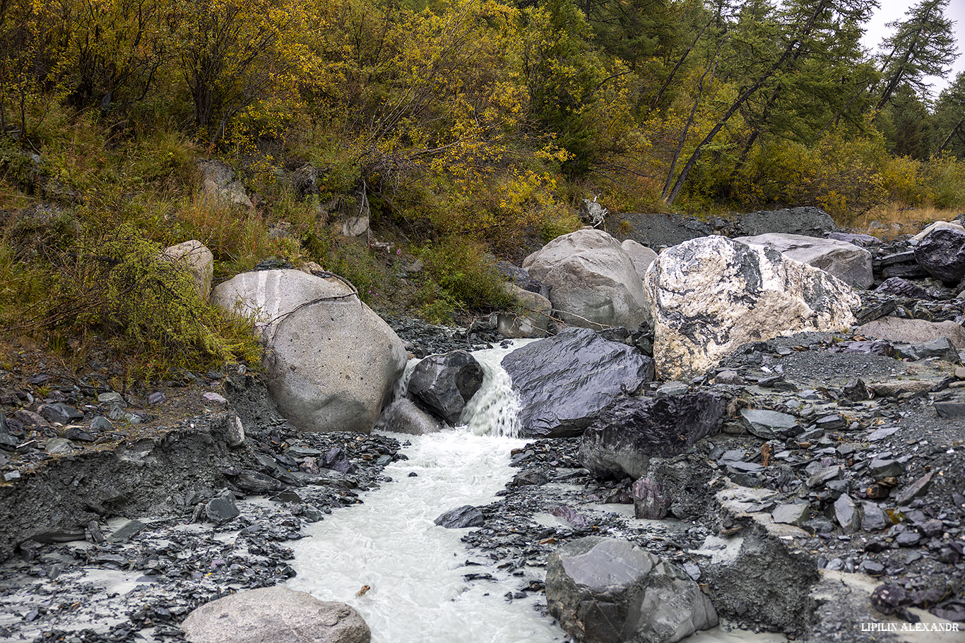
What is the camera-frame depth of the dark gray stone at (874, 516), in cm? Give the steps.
Edges: (868, 501), (868, 531)
Physical size across the line of sight ≈ 17.1 cm
Size in pixels = 531 - 501 = 30 px
Focal length ≈ 580 px
Depth = focal length · physical size / size in pixels = 580 · 17.1 / 30 = 330.6 cm
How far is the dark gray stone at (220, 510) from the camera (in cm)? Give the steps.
Edges: (205, 511), (239, 511)
Physical size across the line of sight ≈ 27.3 cm
Size in pixels = 239 - 205 = 34 px
Depth = focal length · physical size / size in pixels = 580 · 27.3 / 34 = 465.7 cm
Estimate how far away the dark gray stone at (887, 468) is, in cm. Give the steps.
Edges: (870, 472), (902, 465)
Physical size across the line of sight ≈ 20.1 cm
Size in pixels = √((902 - 870)² + (472 - 465)²) = 33 px
Depth = focal length · physical size / size in pixels = 580 · 20.1 / 33 = 353.3 cm
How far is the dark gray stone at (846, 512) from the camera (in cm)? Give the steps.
Edges: (839, 497), (857, 531)
Physical size across the line of sight ≈ 22.8 cm
Size in pixels = √((857 - 839)² + (531 - 497)²) = 38 px
Depth = focal length · physical size / size in pixels = 580 · 22.8 / 38 = 348.0 cm
